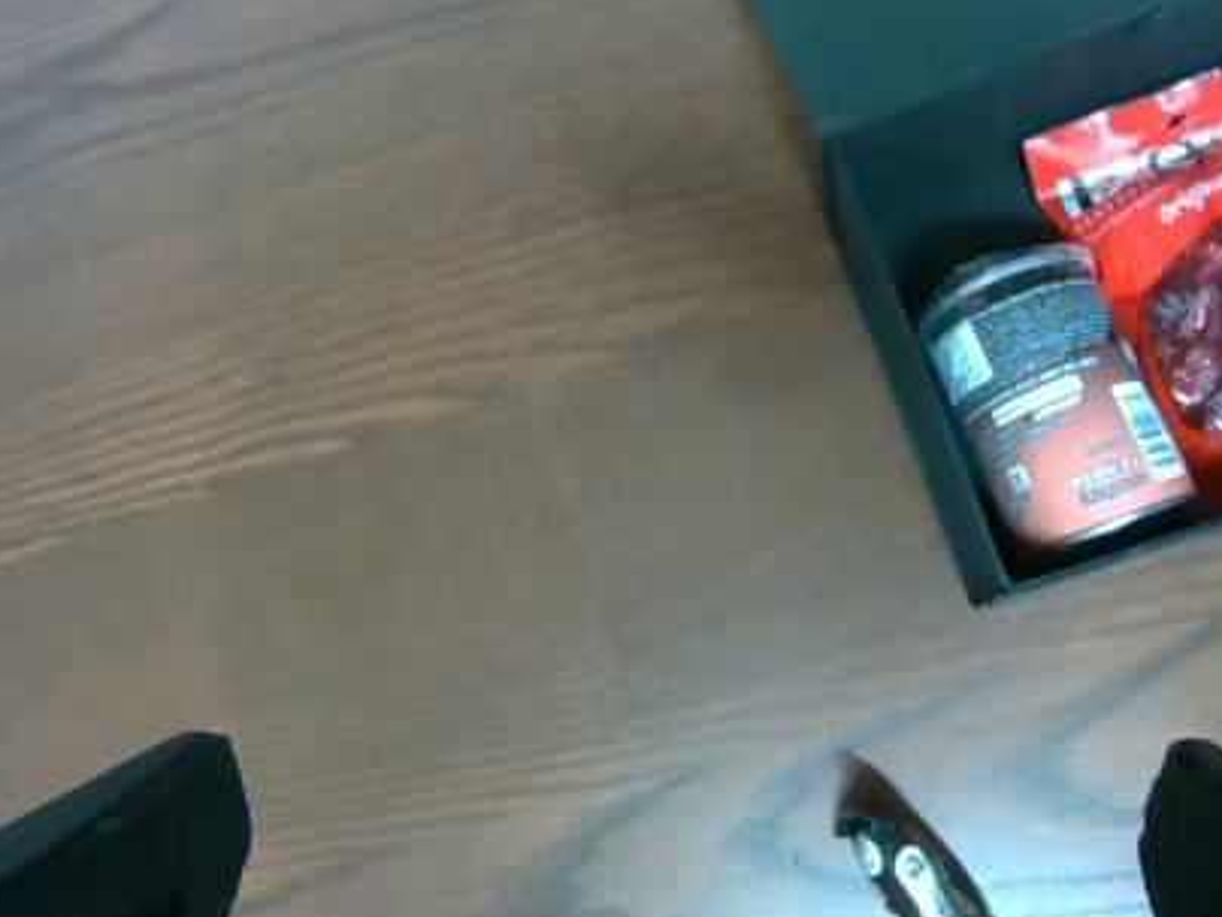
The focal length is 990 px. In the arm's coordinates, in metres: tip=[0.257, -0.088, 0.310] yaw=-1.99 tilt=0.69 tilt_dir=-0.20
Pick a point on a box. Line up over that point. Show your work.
Box: at (975, 16)
Where the gripper would land: (814, 693)
Error right in the image ~ 0.069 m
Error up in the image ~ 0.253 m
Image right, in the arm's axes = (cos(yaw), sin(yaw)) = (cos(-1.99), sin(-1.99)) = (-0.407, -0.913)
Image up, in the arm's axes = (-sin(yaw), cos(yaw)) = (0.913, -0.407)
Move = error right * image right + error up * image up = 0.069 * (-0.407, -0.913) + 0.253 * (0.913, -0.407) = (0.203, -0.166) m
Target = tip + move = (0.257, -0.088) + (0.203, -0.166) = (0.460, -0.254) m
Distance to move = sqrt(0.203**2 + (-0.166)**2) = 0.262 m
Lined up already (within 0.02 m)? 0.262 >= 0.02, so no
